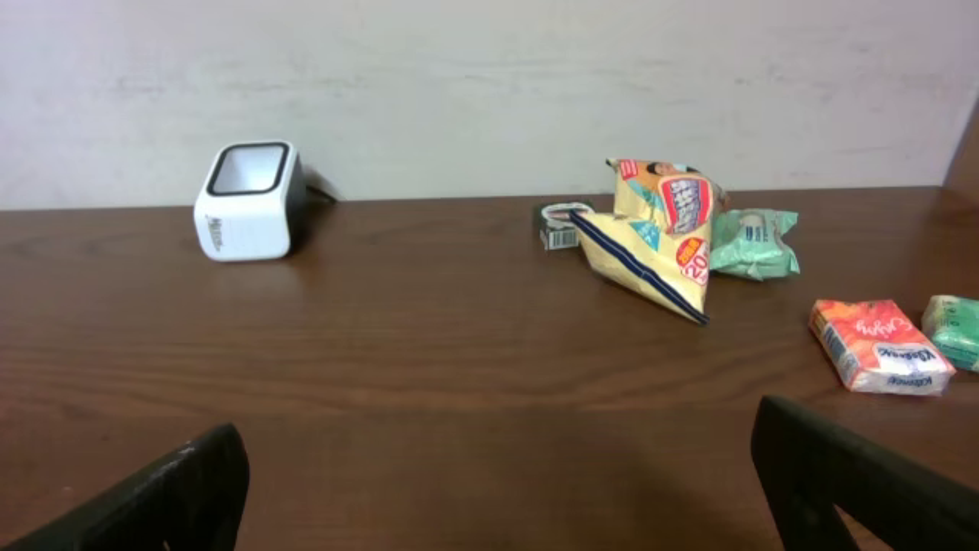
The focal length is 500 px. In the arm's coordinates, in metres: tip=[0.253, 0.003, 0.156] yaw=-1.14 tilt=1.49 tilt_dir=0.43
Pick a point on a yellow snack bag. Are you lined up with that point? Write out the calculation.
Yellow snack bag: at (647, 242)
Spot straight below the gripper: below the image
Gap right in the image ≈ 0.126 m
Gap up in the image ≈ 0.295 m
Image right, in the arm's axes = (cos(yaw), sin(yaw)) = (cos(-1.14), sin(-1.14)) = (0.418, -0.909)
Image up, in the arm's axes = (-sin(yaw), cos(yaw)) = (0.909, 0.418)
Move = gap right * image right + gap up * image up = 0.126 * (0.418, -0.909) + 0.295 * (0.909, 0.418) = (0.321, 0.009) m
Goal = tip + move = (0.253, 0.003) + (0.321, 0.009) = (0.574, 0.012) m
Distance to move = sqrt(0.321^2 + 0.009^2) = 0.321 m
Lined up (within 0.02 m)? 0.321 >= 0.02, so no
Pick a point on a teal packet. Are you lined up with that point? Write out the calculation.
Teal packet: at (753, 254)
Spot straight below the gripper: below the image
Gap right in the image ≈ 0.224 m
Gap up in the image ≈ 0.312 m
Image right, in the arm's axes = (cos(yaw), sin(yaw)) = (cos(-1.14), sin(-1.14)) = (0.418, -0.909)
Image up, in the arm's axes = (-sin(yaw), cos(yaw)) = (0.909, 0.418)
Move = gap right * image right + gap up * image up = 0.224 * (0.418, -0.909) + 0.312 * (0.909, 0.418) = (0.377, -0.073) m
Goal = tip + move = (0.253, 0.003) + (0.377, -0.073) = (0.630, -0.070) m
Distance to move = sqrt(0.377^2 + (-0.073)^2) = 0.384 m
Lined up (within 0.02 m)? 0.384 >= 0.02, so no
